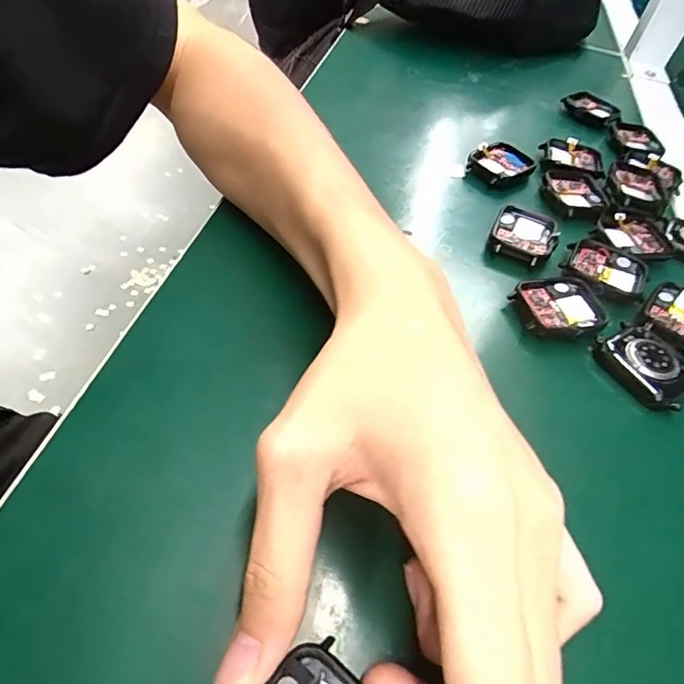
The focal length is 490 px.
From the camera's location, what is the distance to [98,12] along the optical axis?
0.250 metres

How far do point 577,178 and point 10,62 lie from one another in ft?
1.124

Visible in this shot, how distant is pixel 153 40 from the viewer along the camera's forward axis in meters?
0.274

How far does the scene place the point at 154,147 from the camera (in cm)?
151.0

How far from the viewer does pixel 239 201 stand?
0.274 m

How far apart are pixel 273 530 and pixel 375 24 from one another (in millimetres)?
550

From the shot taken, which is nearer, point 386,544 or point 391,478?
point 391,478

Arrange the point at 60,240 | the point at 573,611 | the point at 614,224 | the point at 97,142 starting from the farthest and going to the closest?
the point at 60,240 → the point at 614,224 → the point at 97,142 → the point at 573,611

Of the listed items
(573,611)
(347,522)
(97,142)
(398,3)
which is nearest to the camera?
(573,611)

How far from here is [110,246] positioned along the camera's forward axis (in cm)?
132.2

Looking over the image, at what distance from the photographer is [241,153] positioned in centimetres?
25.4

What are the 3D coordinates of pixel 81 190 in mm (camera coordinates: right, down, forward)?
(-733, -426, 1375)

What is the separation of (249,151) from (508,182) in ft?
0.618

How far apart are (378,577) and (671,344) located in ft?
0.642

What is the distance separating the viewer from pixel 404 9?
48.6cm

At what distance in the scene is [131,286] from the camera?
122.2cm

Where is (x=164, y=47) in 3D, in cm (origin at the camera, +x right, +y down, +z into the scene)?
(-10.2, -16.8, 27.9)

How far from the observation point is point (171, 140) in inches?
60.29

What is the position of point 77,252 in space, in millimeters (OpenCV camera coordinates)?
(-693, -233, 1279)

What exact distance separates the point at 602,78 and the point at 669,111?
0.266 feet

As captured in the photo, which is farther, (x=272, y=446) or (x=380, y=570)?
(x=380, y=570)

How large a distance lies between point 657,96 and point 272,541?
0.604 meters

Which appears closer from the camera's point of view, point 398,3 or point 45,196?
point 398,3
